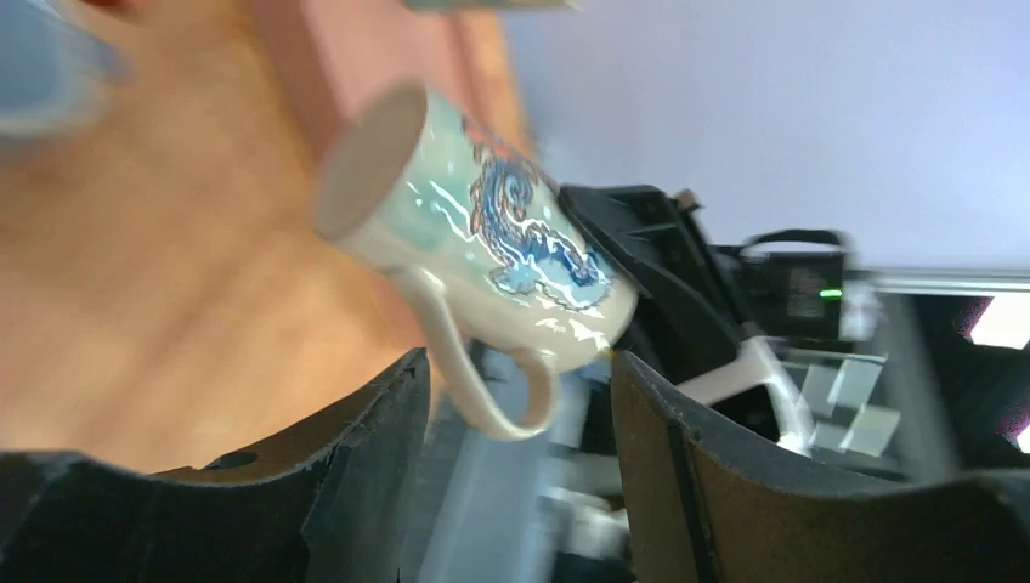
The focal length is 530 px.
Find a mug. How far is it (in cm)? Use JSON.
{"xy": [434, 201], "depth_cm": 18.4}
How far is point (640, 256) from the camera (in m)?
0.251
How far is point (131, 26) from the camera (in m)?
0.241
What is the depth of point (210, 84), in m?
0.281
